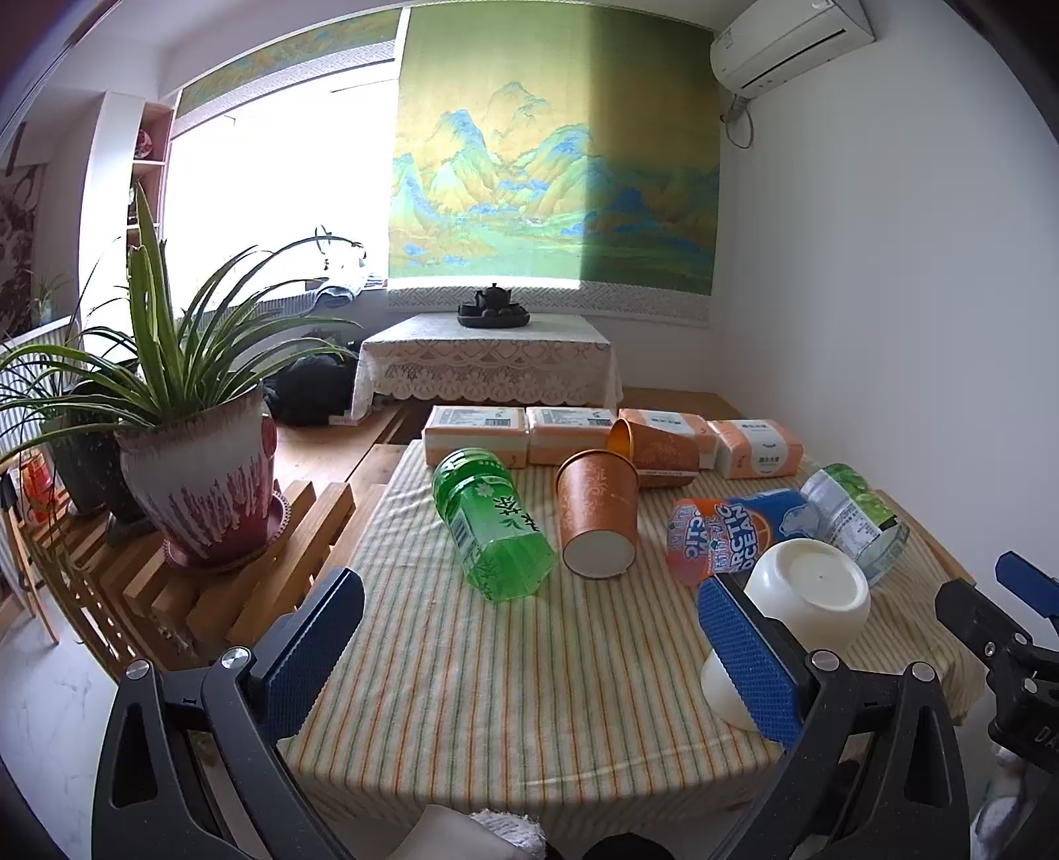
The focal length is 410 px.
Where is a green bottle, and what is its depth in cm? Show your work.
Position in the image: (494, 523)
Endpoints: (455, 544), (522, 506)
Span in the image = √((522 - 455)² + (544 - 506)²) = 77 px
True span ≈ 5.3 cm
Distance = focal length × true span / span in the image = 410 × 5.3 / 77 = 28.2 cm
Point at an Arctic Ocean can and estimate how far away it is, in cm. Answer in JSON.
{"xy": [729, 533], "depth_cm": 26.0}
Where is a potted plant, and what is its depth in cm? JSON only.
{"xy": [192, 470], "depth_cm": 22.5}
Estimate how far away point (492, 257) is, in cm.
160.7
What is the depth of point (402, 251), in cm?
157.7
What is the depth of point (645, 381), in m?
1.85
